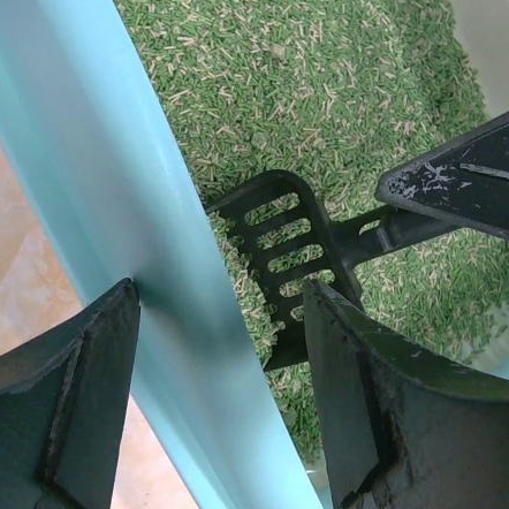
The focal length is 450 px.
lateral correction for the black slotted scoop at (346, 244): Right by 6.3 cm.
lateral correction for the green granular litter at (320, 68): Right by 6.0 cm.
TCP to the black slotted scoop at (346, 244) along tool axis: 6.3 cm.
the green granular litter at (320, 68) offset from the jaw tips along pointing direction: 17.8 cm.
